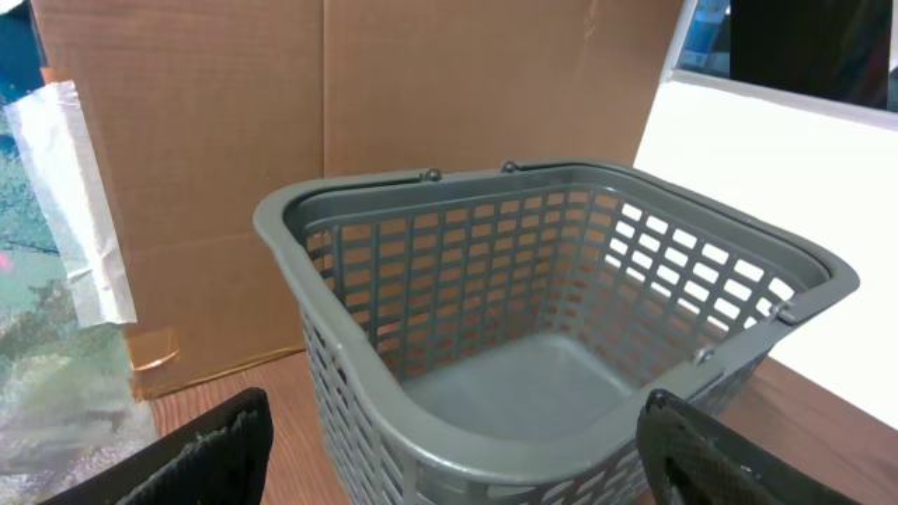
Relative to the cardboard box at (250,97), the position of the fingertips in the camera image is lower.
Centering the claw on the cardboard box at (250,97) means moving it 18.6 cm to the left and 1.8 cm up.
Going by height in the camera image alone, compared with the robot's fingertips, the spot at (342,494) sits lower.
